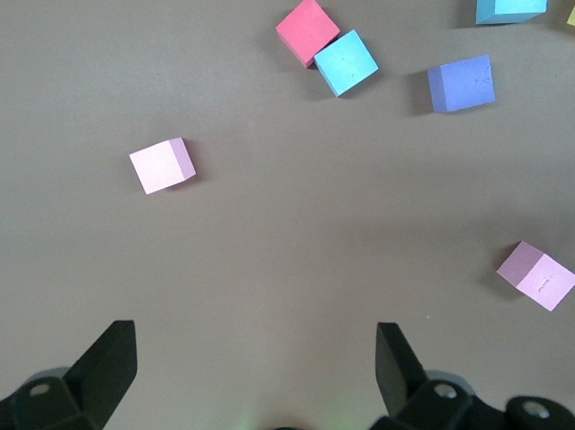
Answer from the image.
Which half of the frame is the worse place to drop a tool that must not touch the pink cube at (x=529, y=268), right or left? Return JSON.

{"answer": "right"}

In a frame centered on the pink cube at (x=529, y=268) with image x pointing right, is the x coordinate of the pink block at (x=306, y=29) negative or positive? Return JSON.

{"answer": "negative"}

